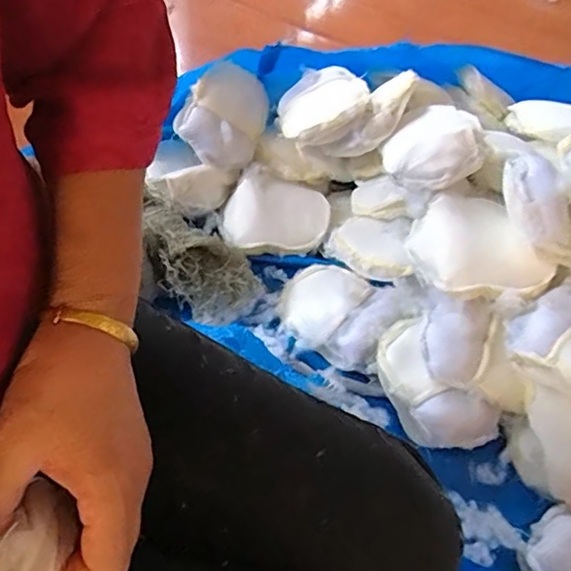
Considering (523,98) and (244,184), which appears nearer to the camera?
(244,184)

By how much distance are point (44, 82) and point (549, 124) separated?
2.946ft

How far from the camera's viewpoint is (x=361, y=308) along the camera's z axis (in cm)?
80.6

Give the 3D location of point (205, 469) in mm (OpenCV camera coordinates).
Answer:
(-50, 113, 349)

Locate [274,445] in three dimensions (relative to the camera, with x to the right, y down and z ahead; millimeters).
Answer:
(-7, 95, 340)

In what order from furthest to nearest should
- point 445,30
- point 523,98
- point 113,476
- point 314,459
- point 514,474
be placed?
point 445,30 > point 523,98 > point 514,474 > point 314,459 > point 113,476

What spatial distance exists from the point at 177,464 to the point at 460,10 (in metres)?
1.737

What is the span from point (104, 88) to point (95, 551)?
0.712ft

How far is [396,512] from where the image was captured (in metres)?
0.325

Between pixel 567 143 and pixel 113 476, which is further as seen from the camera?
pixel 567 143

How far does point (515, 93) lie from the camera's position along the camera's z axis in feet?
3.451

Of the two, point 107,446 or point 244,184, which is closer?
point 107,446

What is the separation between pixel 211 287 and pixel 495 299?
384 mm

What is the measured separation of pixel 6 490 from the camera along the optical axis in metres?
0.242

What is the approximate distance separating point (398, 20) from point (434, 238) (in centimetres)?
125.1

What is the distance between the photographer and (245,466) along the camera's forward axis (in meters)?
0.343

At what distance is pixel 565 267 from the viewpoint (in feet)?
2.427

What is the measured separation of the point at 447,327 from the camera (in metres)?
0.747

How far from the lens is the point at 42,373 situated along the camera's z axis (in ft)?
0.810

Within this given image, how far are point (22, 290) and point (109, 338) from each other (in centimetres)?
4.9

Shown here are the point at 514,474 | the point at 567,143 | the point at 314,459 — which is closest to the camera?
the point at 314,459

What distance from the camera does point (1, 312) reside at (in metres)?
0.249

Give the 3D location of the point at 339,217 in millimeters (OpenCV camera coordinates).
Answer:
(88, -114, 919)
